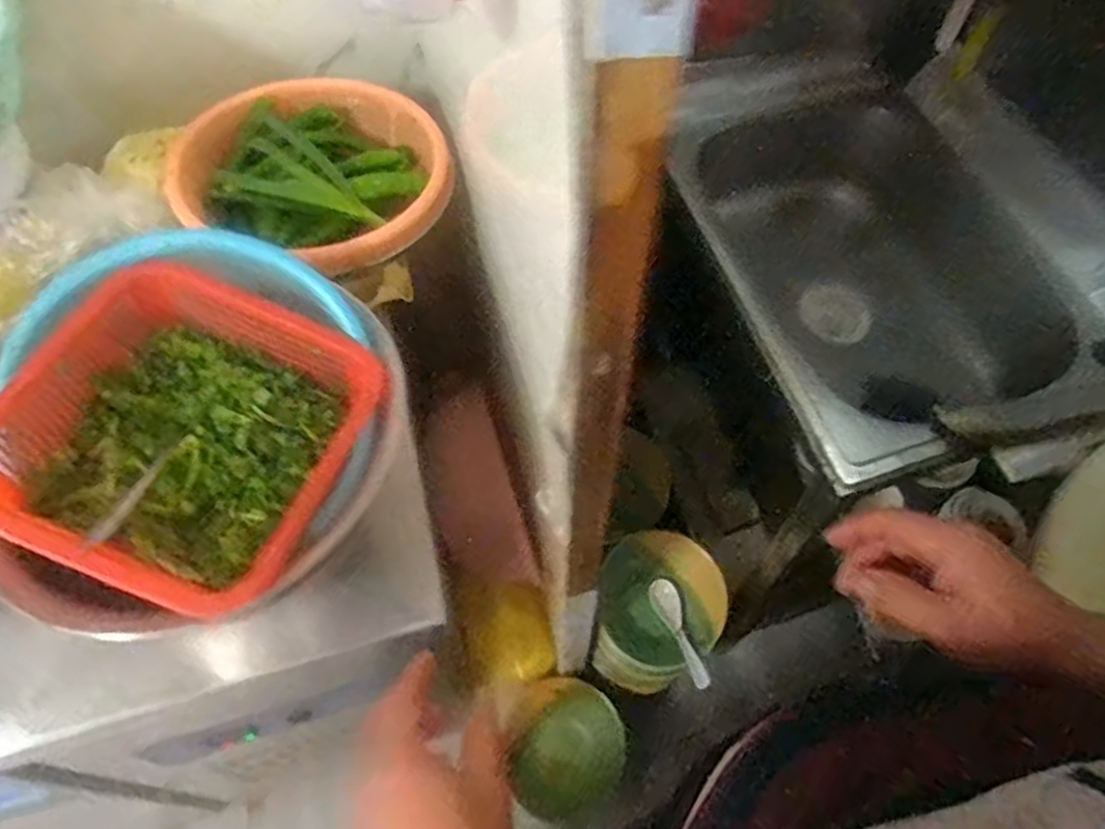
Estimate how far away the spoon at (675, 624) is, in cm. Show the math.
Edges: (658, 578), (700, 691)
True size parallel to the image plane ≈ 17.4 cm
Apparent size = √((700 - 658)² + (691 - 578)²) = 121 px
Focal length ≈ 750 px
Depth = focal length × true size / apparent size = 750 × 17.4 / 121 = 107.9 cm
